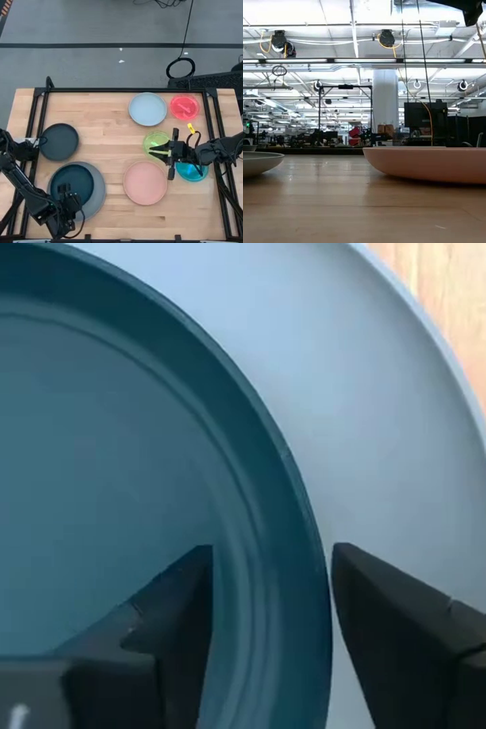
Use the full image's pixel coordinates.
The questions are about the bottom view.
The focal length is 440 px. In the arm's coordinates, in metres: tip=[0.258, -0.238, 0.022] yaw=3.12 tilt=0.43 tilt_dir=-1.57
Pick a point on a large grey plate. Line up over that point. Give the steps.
Large grey plate: at (401, 419)
Where the gripper would land: (264, 561)
Error right in the image ~ 0.043 m
Error up in the image ~ 0.043 m
Image right, in the arm's axes = (cos(yaw), sin(yaw)) = (cos(3.12), sin(3.12)) = (-1.000, 0.022)
Image up, in the arm's axes = (-sin(yaw), cos(yaw)) = (-0.022, -1.000)
Move = error right * image right + error up * image up = 0.043 * (-1.000, 0.022) + 0.043 * (-0.022, -1.000) = (-0.044, -0.042) m
Goal = tip + move = (0.258, -0.238) + (-0.044, -0.042) = (0.214, -0.280) m
Distance to move = sqrt((-0.044)**2 + (-0.042)**2) = 0.061 m
Lined up already (within 0.02 m)? 0.061 >= 0.02, so no
